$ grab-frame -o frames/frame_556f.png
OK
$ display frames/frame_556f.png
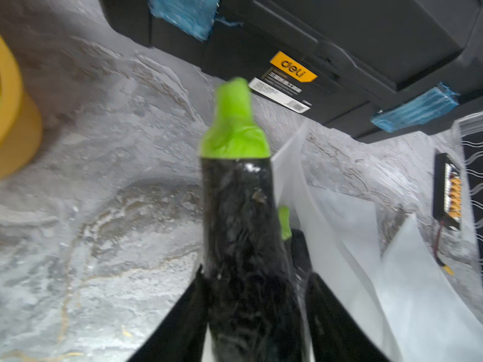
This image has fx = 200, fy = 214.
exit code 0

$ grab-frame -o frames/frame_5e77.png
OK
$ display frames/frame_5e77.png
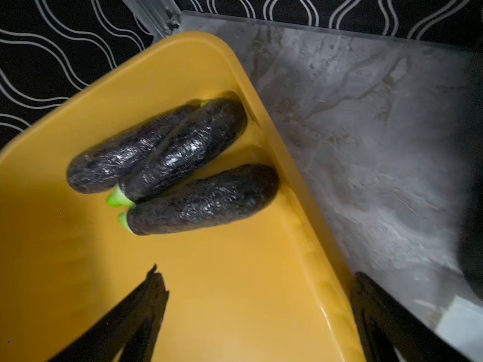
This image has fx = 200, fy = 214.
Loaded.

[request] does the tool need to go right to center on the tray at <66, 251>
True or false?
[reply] false
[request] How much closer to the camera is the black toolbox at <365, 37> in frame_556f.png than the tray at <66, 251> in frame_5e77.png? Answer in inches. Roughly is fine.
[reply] 1 in
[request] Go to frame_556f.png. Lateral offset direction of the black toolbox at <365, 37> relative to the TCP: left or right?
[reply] right
